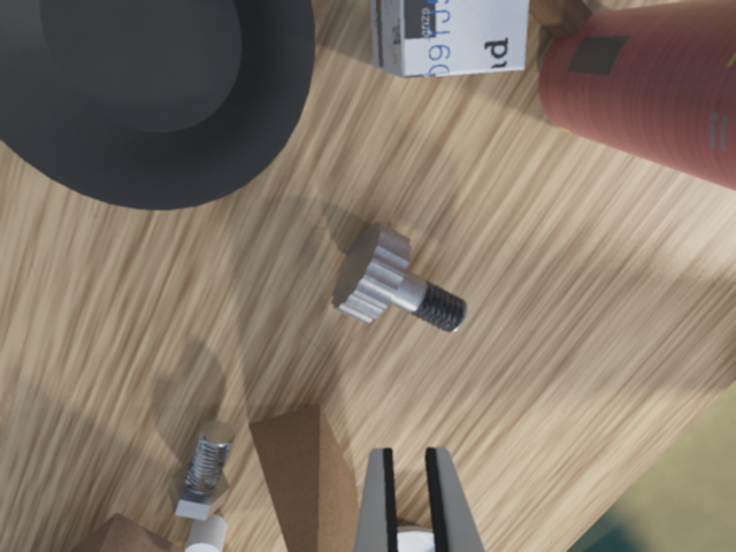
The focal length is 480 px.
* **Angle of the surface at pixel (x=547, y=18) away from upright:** 0 deg
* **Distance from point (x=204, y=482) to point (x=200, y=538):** 2 in
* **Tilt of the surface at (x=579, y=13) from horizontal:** 0 deg
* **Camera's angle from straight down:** 26 deg
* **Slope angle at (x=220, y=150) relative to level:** 31 deg
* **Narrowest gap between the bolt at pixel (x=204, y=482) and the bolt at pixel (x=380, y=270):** 4 in
